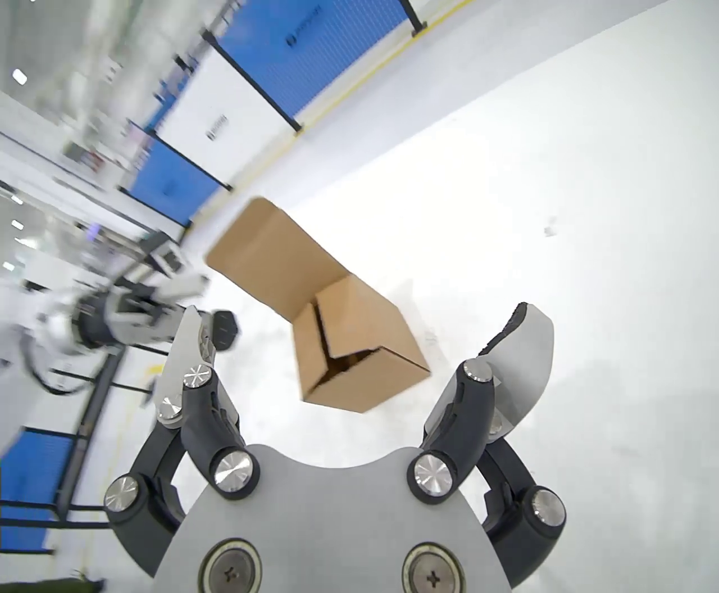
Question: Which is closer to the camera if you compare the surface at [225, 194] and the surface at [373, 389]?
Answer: the surface at [373, 389]

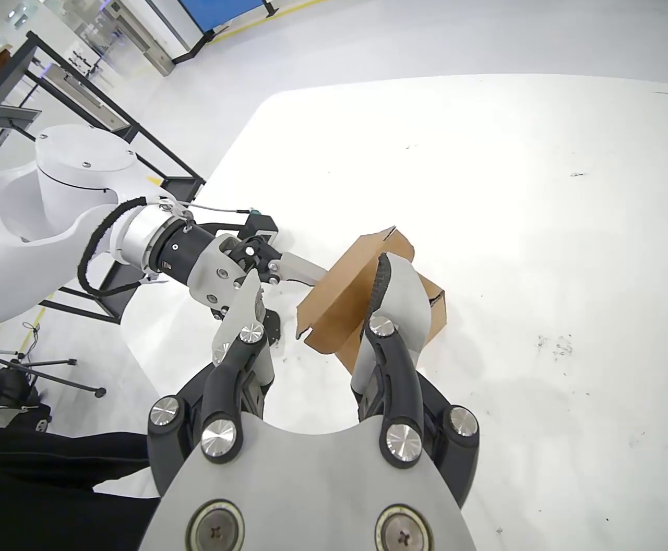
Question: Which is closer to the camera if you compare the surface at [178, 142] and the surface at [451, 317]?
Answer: the surface at [451, 317]

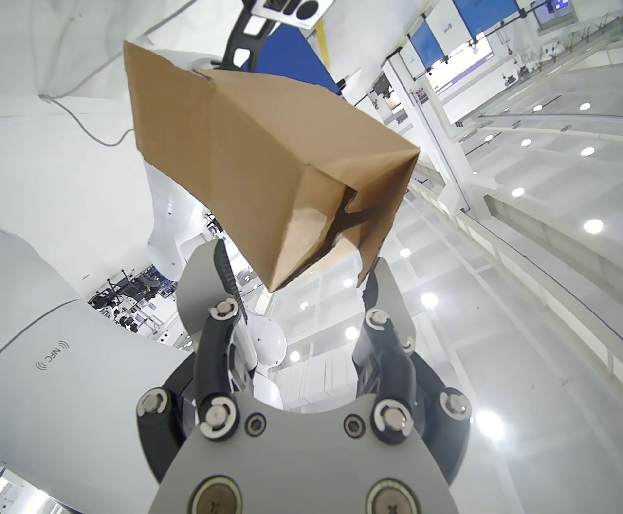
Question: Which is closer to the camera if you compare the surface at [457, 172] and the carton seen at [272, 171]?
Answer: the carton seen at [272, 171]

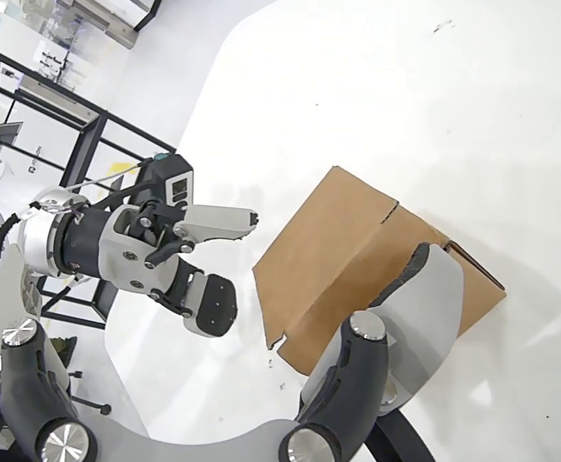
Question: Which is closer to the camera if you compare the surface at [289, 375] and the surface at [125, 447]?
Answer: the surface at [125, 447]

